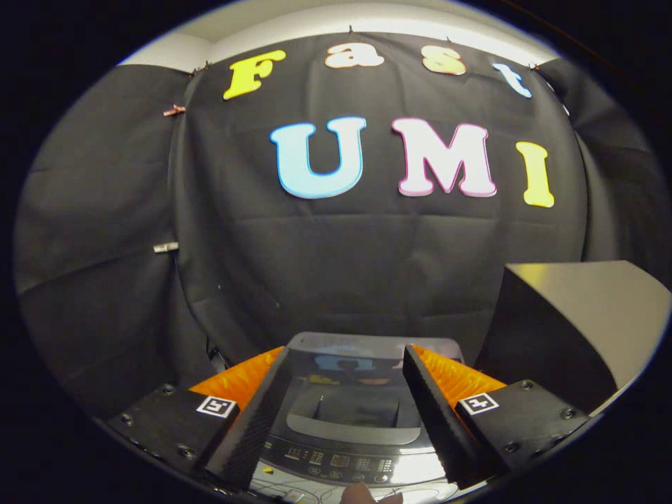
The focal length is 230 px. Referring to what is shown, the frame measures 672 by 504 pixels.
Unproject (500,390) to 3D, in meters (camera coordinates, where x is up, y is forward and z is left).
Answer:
(-0.069, 0.062, -0.072)

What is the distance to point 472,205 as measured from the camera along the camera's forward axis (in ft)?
2.16

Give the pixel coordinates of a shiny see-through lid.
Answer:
(346,392)

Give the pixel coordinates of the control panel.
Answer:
[343, 463]

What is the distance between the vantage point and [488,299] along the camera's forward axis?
70.5cm

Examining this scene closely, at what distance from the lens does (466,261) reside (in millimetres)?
701

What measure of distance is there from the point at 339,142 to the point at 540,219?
2.629ft

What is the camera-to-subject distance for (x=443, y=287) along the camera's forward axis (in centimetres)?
72.4

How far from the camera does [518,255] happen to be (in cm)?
65.4

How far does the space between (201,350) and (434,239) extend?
1.11 m

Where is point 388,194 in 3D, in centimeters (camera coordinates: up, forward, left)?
(21.1, 69.1, -16.2)

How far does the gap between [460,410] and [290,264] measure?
73.5cm

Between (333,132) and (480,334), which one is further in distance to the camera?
(480,334)

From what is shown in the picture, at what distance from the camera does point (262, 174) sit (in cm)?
71.5

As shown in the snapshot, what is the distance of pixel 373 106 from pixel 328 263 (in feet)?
2.13

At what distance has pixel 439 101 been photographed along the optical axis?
1.917 ft

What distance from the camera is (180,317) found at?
772mm
